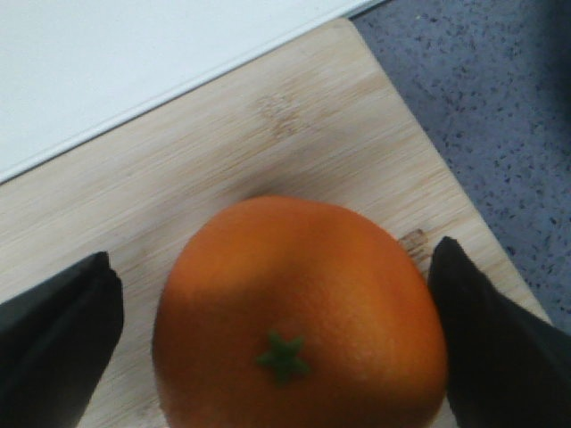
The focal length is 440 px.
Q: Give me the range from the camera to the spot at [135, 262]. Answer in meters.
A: I'd say 0.156 meters.
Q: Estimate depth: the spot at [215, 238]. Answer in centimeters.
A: The depth is 8.5 centimeters.
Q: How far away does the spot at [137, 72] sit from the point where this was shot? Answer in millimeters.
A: It's roughly 184 millimeters from the lens.
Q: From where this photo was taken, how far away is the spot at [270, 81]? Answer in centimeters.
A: Approximately 17.2 centimeters.
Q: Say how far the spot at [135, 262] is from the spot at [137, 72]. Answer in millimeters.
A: Roughly 81 millimeters.
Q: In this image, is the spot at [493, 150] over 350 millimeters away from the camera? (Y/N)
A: N
